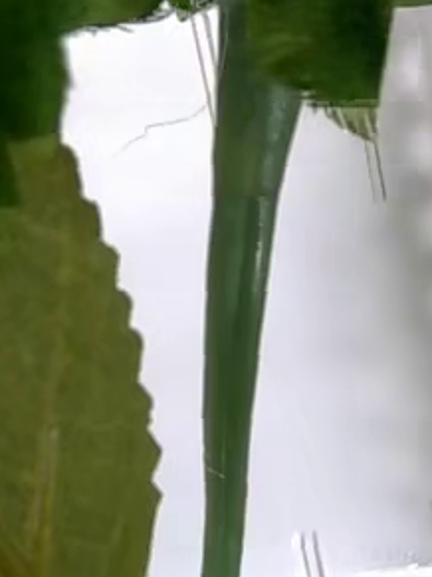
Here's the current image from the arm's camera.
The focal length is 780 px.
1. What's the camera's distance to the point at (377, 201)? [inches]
10.0 in
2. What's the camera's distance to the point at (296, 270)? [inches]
9.9 in
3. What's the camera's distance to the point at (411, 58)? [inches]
9.9 in
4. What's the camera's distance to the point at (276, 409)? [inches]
10.0 in
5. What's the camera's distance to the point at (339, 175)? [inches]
9.9 in
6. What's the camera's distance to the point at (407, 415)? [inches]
10.4 in
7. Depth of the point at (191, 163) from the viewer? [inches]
9.5 in
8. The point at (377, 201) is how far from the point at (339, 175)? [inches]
0.6 in
